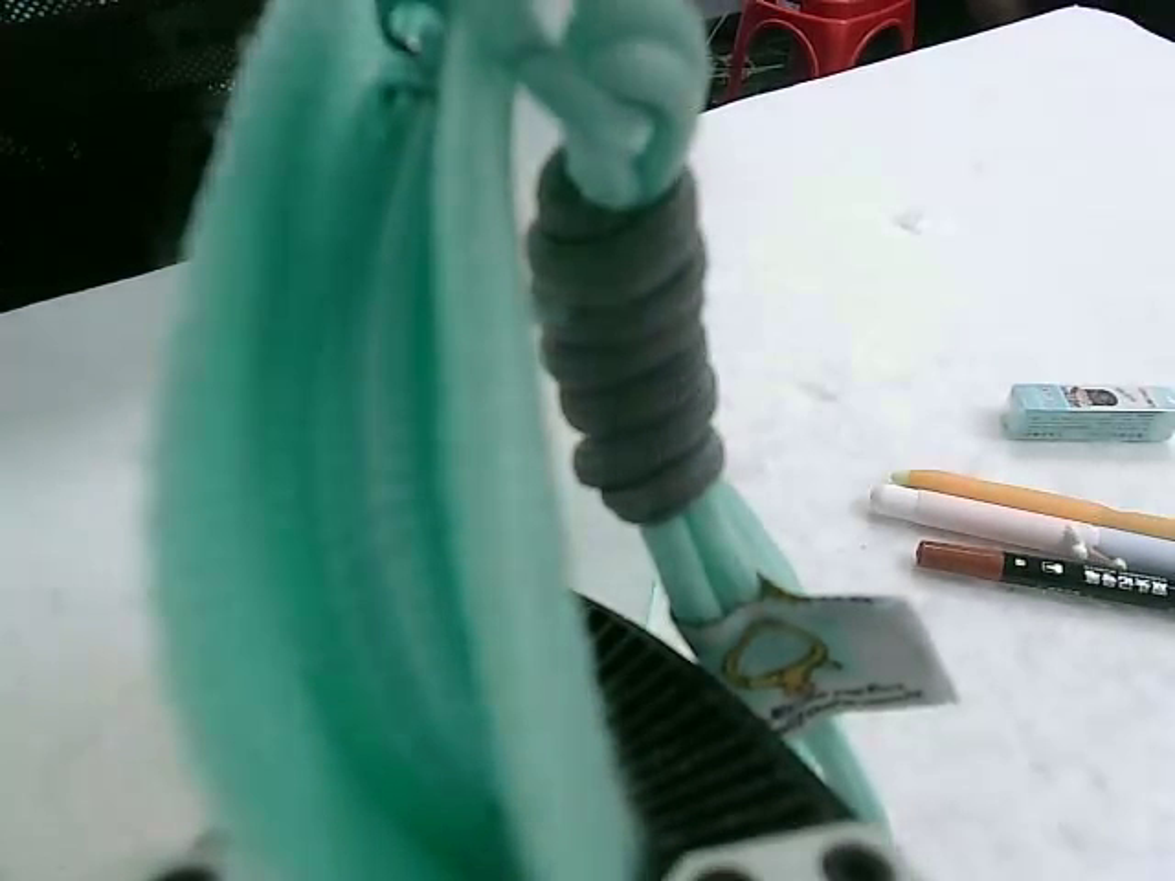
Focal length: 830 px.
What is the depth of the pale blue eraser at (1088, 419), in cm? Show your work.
Real span ~ 2.0 cm
Opposite edges: (1088, 386), (1088, 441)
Apparent span = 441 - 386 = 55 px
Depth = focal length * real span / apparent span = 830 * 2.0 / 55 = 30.2 cm
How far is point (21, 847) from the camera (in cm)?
24.0
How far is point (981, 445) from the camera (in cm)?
31.6
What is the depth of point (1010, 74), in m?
0.529
